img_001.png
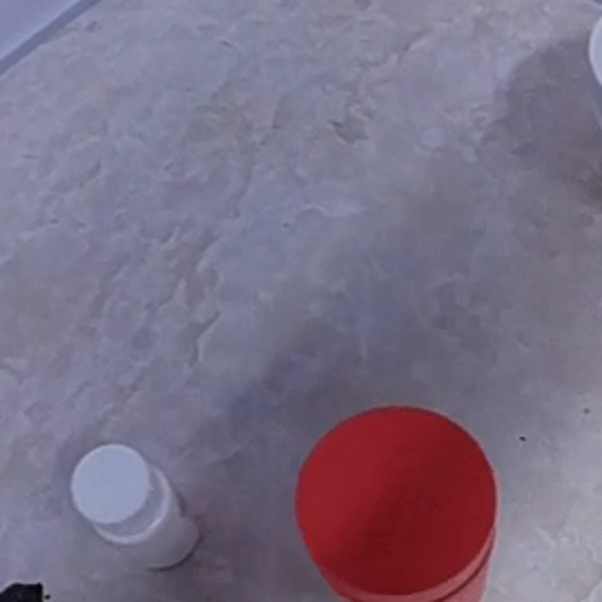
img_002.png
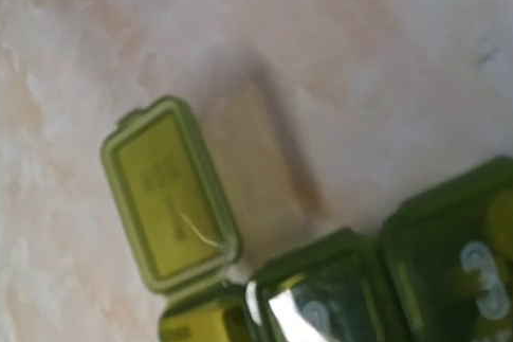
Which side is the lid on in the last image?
Left.
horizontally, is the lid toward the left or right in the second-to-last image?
Right.
